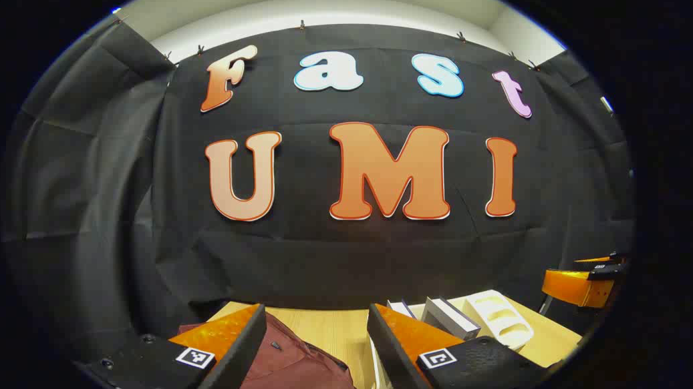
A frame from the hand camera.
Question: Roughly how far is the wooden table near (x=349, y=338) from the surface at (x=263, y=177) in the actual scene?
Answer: 621 millimeters.

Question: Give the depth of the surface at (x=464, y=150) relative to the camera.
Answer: 575 millimeters.

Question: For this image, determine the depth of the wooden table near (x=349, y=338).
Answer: 499 millimeters.

